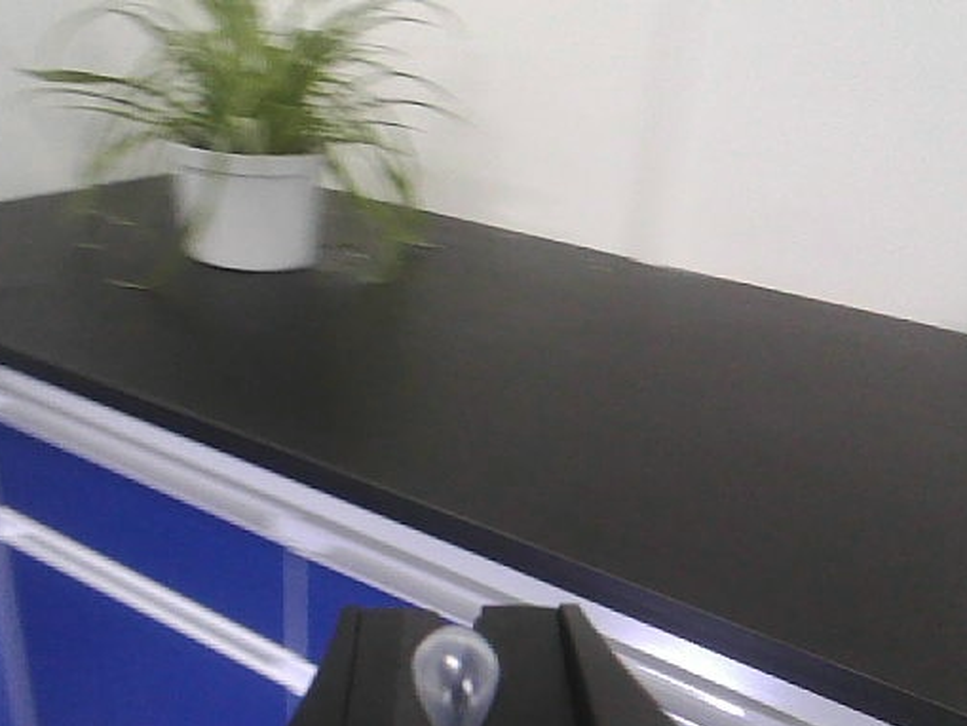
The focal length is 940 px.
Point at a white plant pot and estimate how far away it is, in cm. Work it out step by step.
Pixel: (249, 210)
Opposite edges: (239, 268), (247, 156)
Size in pixels = sqrt((247 - 239)**2 + (268 - 156)**2) = 112 px
Physical size ~ 11.9 cm
Depth = focal length * physical size / size in pixels = 940 * 11.9 / 112 = 99.9 cm
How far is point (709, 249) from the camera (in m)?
1.237
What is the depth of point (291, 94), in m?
1.007
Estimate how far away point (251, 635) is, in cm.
80.5
